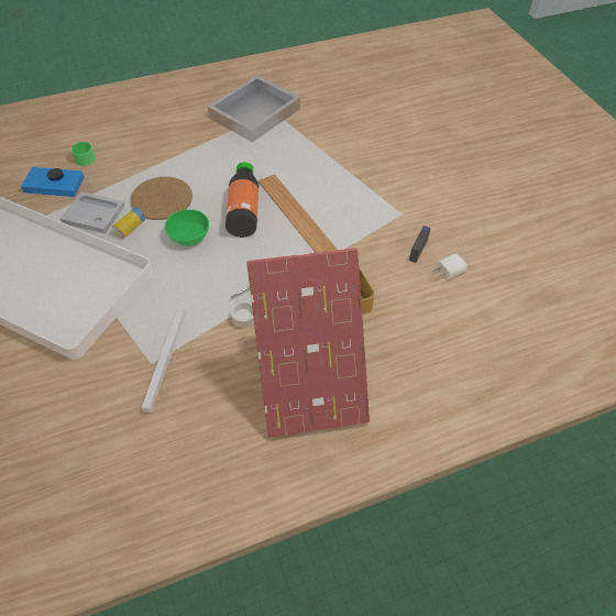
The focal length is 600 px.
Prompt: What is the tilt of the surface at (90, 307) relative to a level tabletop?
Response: 0°

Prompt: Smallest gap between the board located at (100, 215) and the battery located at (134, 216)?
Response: 15 millimetres

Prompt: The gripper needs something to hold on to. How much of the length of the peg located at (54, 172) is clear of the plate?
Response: 7 millimetres

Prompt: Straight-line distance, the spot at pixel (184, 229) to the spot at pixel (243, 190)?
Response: 116 millimetres

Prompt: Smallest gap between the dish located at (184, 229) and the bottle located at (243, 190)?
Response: 26 millimetres

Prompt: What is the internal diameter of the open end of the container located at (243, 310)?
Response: 29 millimetres

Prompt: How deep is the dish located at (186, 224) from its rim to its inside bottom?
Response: 20 millimetres

